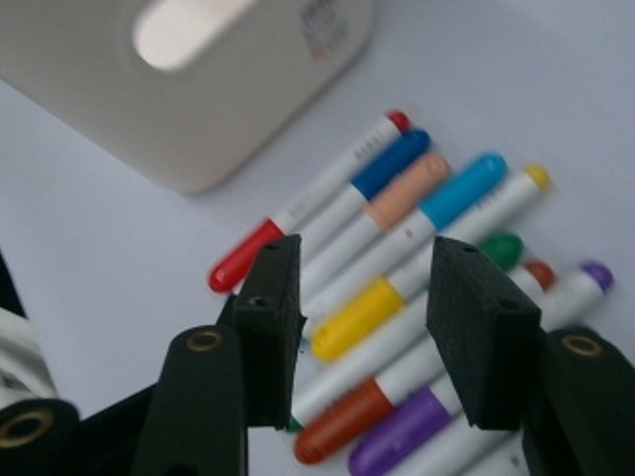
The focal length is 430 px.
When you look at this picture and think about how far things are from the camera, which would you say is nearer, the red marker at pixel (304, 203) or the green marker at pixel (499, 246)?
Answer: The green marker.
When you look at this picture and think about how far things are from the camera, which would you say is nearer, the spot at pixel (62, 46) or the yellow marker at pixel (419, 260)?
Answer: The spot at pixel (62, 46).
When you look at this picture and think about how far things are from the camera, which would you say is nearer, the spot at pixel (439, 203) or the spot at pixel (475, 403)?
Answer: The spot at pixel (475, 403).
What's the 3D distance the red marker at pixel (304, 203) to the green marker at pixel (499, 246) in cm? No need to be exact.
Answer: 9 centimeters.
